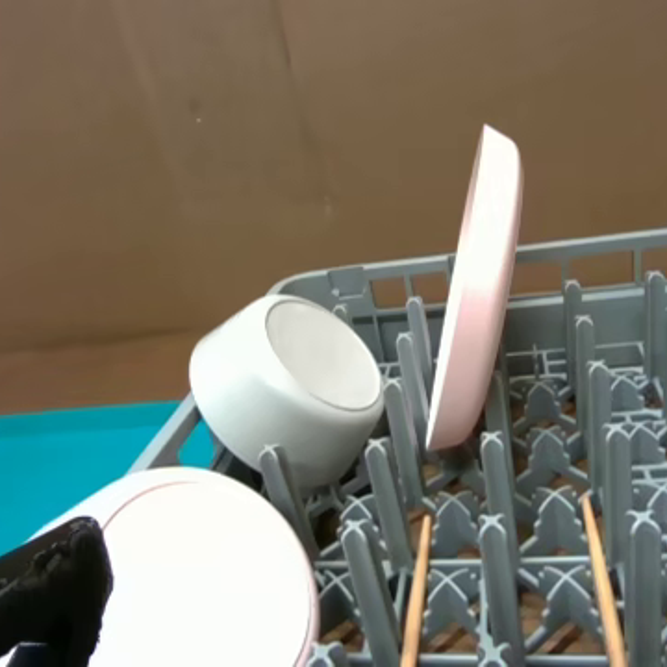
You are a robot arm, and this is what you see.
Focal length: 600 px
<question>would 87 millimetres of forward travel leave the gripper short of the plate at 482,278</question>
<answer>Yes</answer>
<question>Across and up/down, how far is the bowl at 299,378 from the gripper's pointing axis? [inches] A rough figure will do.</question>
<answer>2 inches to the left, then 3 inches down</answer>
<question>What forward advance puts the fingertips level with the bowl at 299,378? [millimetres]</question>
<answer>About 207 millimetres</answer>
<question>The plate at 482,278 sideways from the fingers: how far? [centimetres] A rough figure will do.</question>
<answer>4 centimetres to the right</answer>
